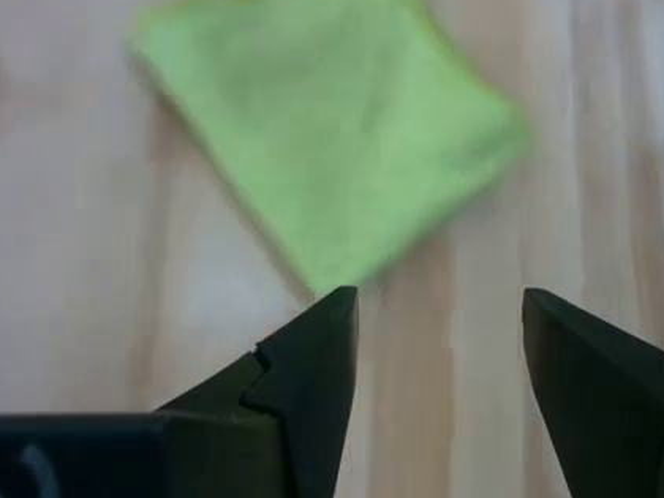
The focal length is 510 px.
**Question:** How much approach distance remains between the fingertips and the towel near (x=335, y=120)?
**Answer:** 16.1 cm

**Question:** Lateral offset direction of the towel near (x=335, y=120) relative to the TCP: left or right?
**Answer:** Left

